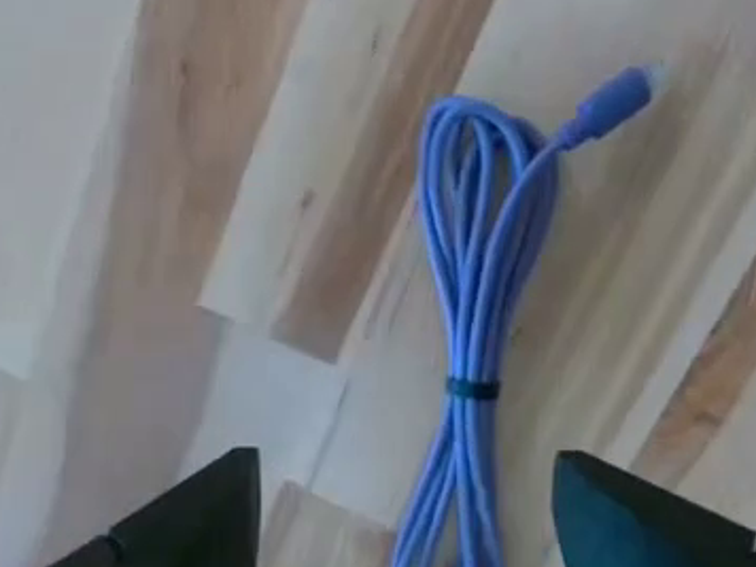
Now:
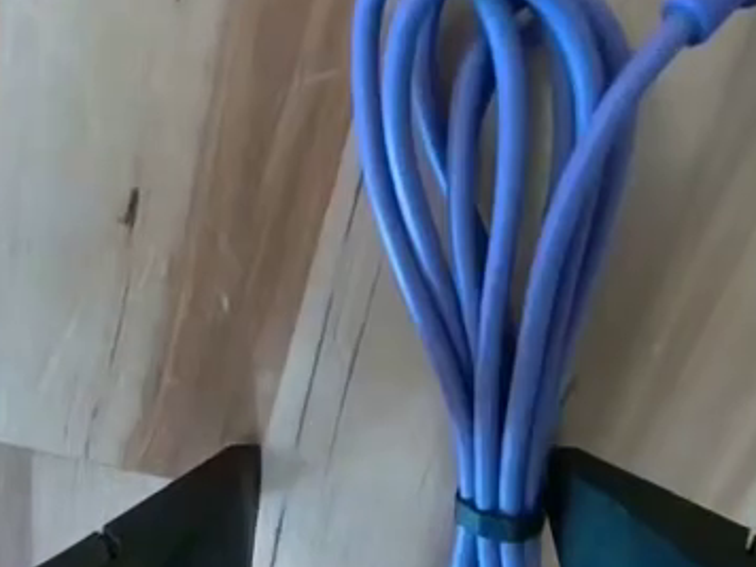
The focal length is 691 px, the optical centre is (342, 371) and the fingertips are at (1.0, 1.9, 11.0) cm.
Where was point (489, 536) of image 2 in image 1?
[460, 395]
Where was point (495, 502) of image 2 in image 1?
[465, 374]
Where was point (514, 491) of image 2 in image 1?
[476, 368]
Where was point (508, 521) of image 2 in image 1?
[471, 386]
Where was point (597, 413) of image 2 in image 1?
[528, 358]
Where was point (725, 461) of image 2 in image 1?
[605, 404]
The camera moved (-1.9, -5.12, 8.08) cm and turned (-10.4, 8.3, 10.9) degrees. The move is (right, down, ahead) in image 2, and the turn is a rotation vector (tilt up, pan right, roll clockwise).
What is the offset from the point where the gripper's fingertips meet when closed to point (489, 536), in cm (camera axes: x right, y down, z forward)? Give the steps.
In image 1: (460, 395)
Lens distortion: small
With the camera's turn undone = (460, 395) rotated by (10.4, -8.3, -10.9) degrees = (350, 257)
Parallax in y = 257 - 536 = -279 px
Pixels from centre = 257 - 371 = -114 px
Depth = (focal length * move down - pixels from centre * move ahead) / parallax = (691 * (-5.12) - (-114) * 8.08) / (-279) = (-3537.92 - (-921.12)) / (-279) = -2616.8 / (-279) = 9.4 cm
Right of the camera = (x - centre x) * depth / focal length = (489 - 342) * 9.4 / 691 = 2.0 cm
Down from the camera = (y - centre y) * depth / focal length = (536 - 371) * 9.4 / 691 = 2.2 cm
From the fingertips = (right, down, depth) - fingertips = (2.0, 2.2, 9.4) - (1.0, 1.9, 11.0) = (1.0, 0.3, -1.6) cm
If I closed now, would that point be between the fingertips? yes
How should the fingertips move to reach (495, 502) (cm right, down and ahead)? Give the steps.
In image 1: (465, 374)
Lens distortion: small
With the camera's turn undone = (465, 374) rotated by (10.4, -8.3, -10.9) degrees = (352, 235)
Parallax in y = 235 - 502 = -267 px
Pixels from centre = 235 - 371 = -136 px
Depth = (focal length * move down - pixels from centre * move ahead) / parallax = (691 * (-5.12) - (-136) * 8.08) / (-267) = (-3537.92 - (-1098.88)) / (-267) = -2439.04 / (-267) = 9.1 cm
Right of the camera = (x - centre x) * depth / focal length = (495 - 342) * 9.1 / 691 = 2.0 cm
Down from the camera = (y - centre y) * depth / focal length = (502 - 371) * 9.1 / 691 = 1.7 cm
From the fingertips = (right, down, depth) - fingertips = (2.0, 1.7, 9.1) - (1.0, 1.9, 11.0) = (1.0, -0.2, -1.9) cm
If I closed now, would that point be between the fingertips? yes
